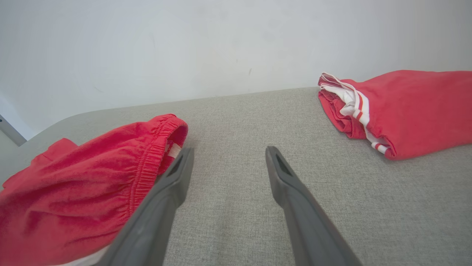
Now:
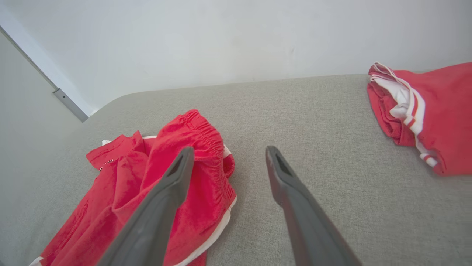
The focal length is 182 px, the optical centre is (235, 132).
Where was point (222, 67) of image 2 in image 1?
[185, 85]
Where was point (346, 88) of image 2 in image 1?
[301, 97]
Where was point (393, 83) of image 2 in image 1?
[340, 88]
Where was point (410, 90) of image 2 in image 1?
[355, 91]
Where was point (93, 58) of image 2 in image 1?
[40, 78]
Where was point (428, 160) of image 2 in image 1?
[379, 147]
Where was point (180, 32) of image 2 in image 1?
[141, 51]
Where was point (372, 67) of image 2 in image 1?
[321, 77]
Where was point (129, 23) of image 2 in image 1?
[85, 40]
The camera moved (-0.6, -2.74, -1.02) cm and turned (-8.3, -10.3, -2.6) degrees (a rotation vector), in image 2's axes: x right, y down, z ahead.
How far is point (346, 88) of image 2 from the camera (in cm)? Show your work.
In image 1: (301, 97)
Lens distortion: small
Corrected for the turn = (301, 97) rotated by (8.3, 10.3, 2.6) degrees = (347, 68)
Shift in y = 68 - 88 = -20 px
Pixels from centre = 68 - 132 = -64 px
Depth = (focal length × move down - pixels from centre × move ahead) / shift = (182 × (-2.74) - (-64) × (-1.02)) / (-20) = (-498.68 - 65.28) / (-20) = -563.96 / (-20) = 28.2 cm
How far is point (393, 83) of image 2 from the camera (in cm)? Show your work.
In image 1: (340, 88)
Lens distortion: small
Corrected for the turn = (340, 88) rotated by (8.3, 10.3, 2.6) degrees = (399, 57)
Shift in y = 57 - 83 = -26 px
Pixels from centre = 57 - 132 = -75 px
Depth = (focal length × move down - pixels from centre × move ahead) / shift = (182 × (-2.74) - (-75) × (-1.02)) / (-26) = (-498.68 - 76.5) / (-26) = -575.18 / (-26) = 22.1 cm
